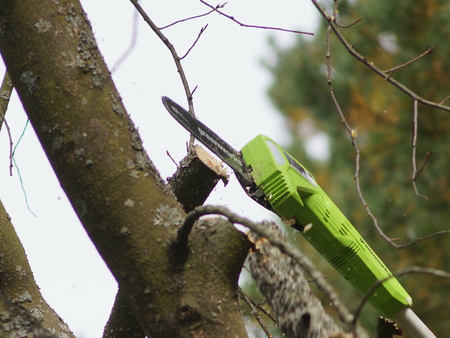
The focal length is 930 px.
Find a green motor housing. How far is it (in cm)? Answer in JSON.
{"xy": [323, 223], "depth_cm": 137.7}
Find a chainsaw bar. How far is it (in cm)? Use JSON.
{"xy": [217, 149], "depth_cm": 146.6}
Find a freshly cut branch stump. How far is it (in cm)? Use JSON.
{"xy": [297, 304], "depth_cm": 118.9}
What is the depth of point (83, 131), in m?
1.18
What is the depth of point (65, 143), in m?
1.18
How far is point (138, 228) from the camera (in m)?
1.17
